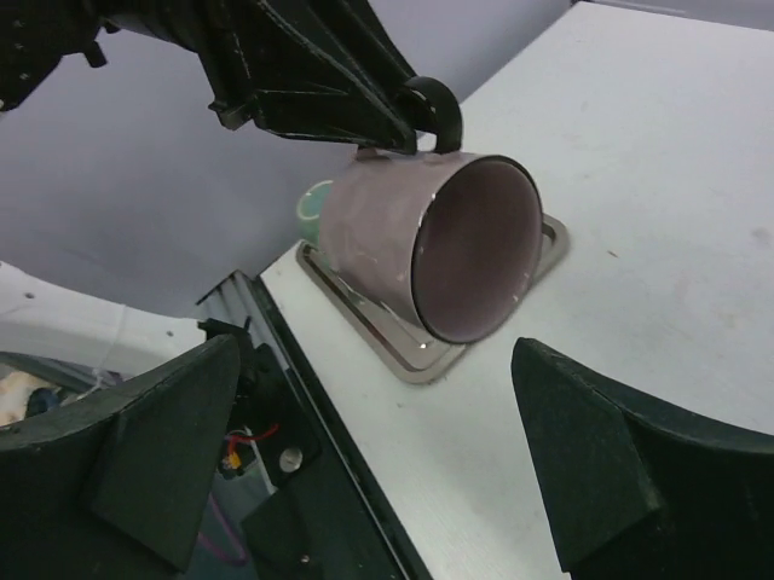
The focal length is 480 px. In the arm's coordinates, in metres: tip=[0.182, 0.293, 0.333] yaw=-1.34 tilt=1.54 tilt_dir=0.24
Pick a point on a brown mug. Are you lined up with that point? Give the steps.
Brown mug: pixel (417, 210)
Where the gripper would land, going straight down: (569, 540)
Error right in the image ≈ 0.015 m (measured parallel to the ground, though from here the point appears left of the landing spot)
Error up in the image ≈ 0.066 m
Image right, in the arm's axes = (cos(yaw), sin(yaw)) = (cos(-1.34), sin(-1.34)) = (0.229, -0.973)
Image up, in the arm's axes = (-sin(yaw), cos(yaw)) = (0.973, 0.229)
Move = error right × image right + error up × image up = 0.015 × (0.229, -0.973) + 0.066 × (0.973, 0.229) = (0.068, 0.001) m
Target = tip + move = (0.182, 0.293) + (0.068, 0.001) = (0.250, 0.294) m
Length of the move = √(0.068² + 0.001²) = 0.068 m
Lined up (within 0.02 m)? 0.068 ≥ 0.02, so no
